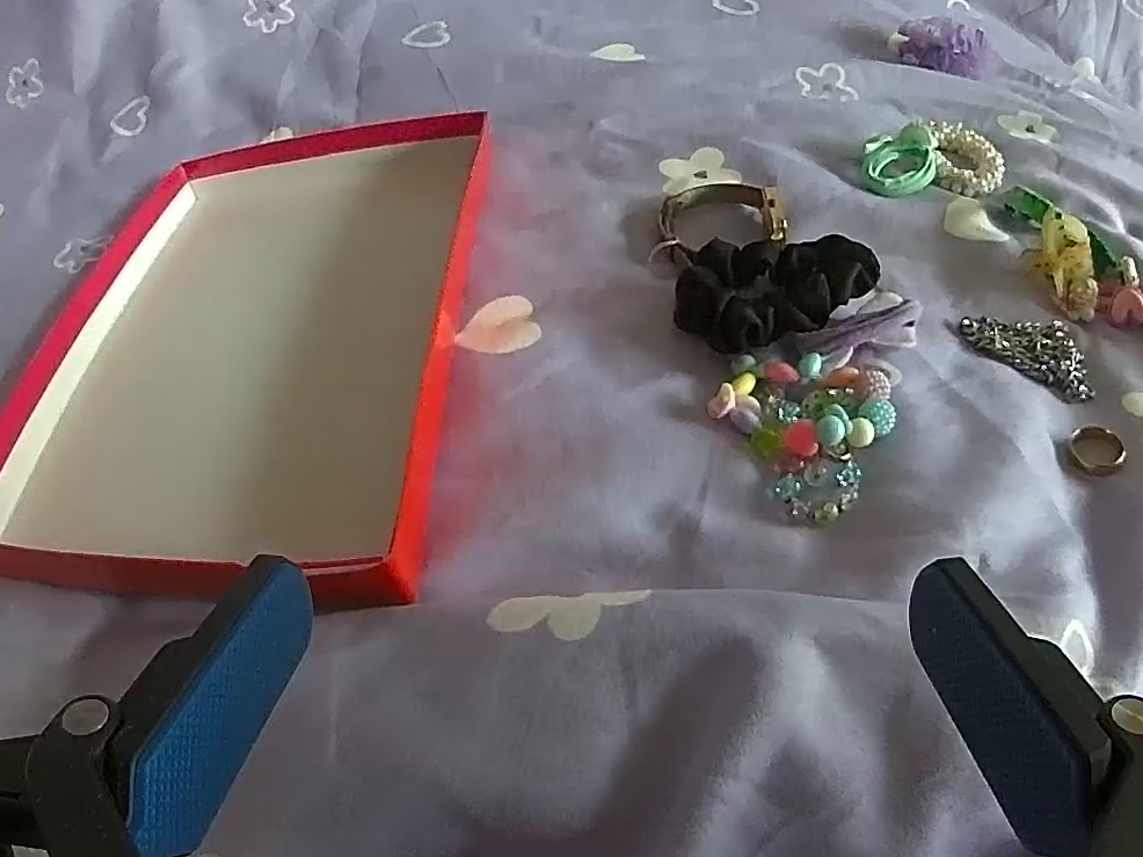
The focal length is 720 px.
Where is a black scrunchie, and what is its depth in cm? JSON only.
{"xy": [737, 295], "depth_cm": 27.0}
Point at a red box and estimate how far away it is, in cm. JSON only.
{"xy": [235, 389], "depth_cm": 28.1}
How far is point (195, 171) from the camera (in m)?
0.397
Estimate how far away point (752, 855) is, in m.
0.127
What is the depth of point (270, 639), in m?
0.090
